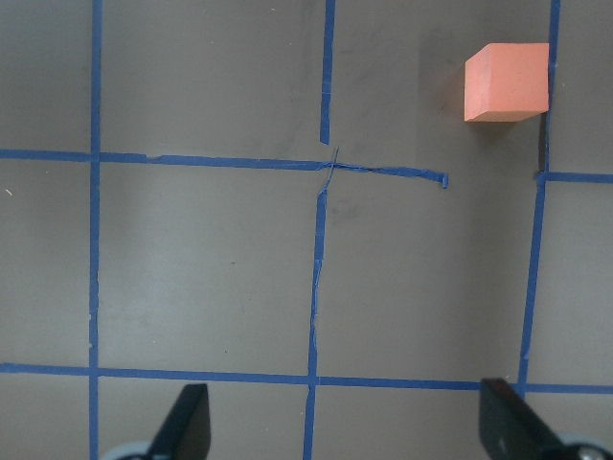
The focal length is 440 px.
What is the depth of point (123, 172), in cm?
47.6
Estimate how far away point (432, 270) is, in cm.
48.9
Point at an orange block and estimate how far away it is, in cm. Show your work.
Position in the image: (505, 90)
Endpoints: (465, 82), (547, 82)
Apparent size = 547 - 465 = 82 px
Actual size ≈ 7.6 cm
Distance = focal length × actual size / apparent size = 440 × 7.6 / 82 = 40.8 cm
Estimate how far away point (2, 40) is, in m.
0.46
